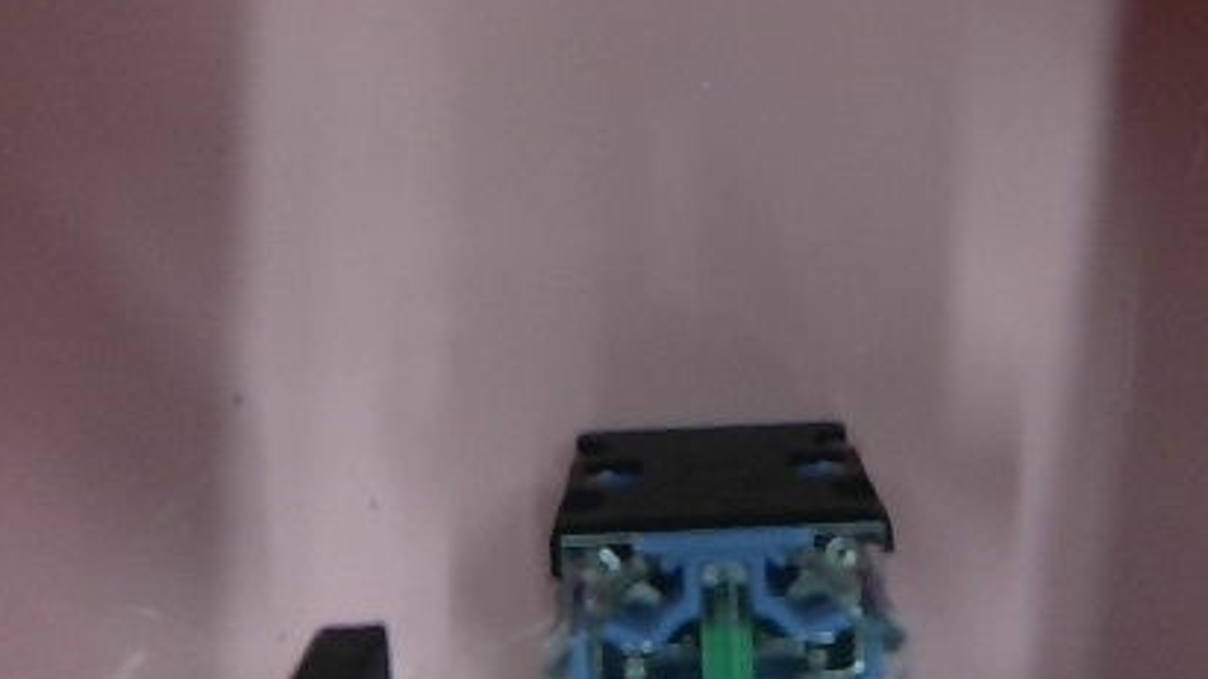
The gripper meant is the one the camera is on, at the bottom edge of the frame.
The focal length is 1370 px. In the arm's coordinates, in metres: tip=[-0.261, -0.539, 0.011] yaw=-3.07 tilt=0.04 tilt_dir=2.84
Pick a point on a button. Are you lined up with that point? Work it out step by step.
Button: pixel (721, 654)
Where the gripper would land: (798, 648)
Gap right in the image ~ -0.010 m
Gap up in the image ~ 0.012 m
Image right, in the arm's axes = (cos(yaw), sin(yaw)) = (cos(-3.07), sin(-3.07)) = (-0.997, -0.072)
Image up, in the arm's axes = (-sin(yaw), cos(yaw)) = (0.072, -0.997)
Move = gap right * image right + gap up * image up = -0.010 * (-0.997, -0.072) + 0.012 * (0.072, -0.997) = (0.011, -0.011) m
Target = tip + move = (-0.261, -0.539) + (0.011, -0.011) = (-0.250, -0.550) m
Distance to move = sqrt(0.011**2 + (-0.011)**2) = 0.016 m
Lined up (within 0.02 m)? 0.016 < 0.02, so yes
